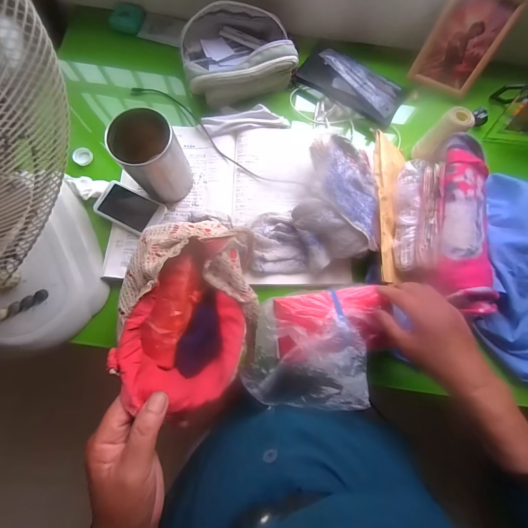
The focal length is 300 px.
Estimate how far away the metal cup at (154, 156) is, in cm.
46.7
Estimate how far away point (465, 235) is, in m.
0.417
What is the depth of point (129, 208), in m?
0.507
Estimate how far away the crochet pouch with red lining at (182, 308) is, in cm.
32.8
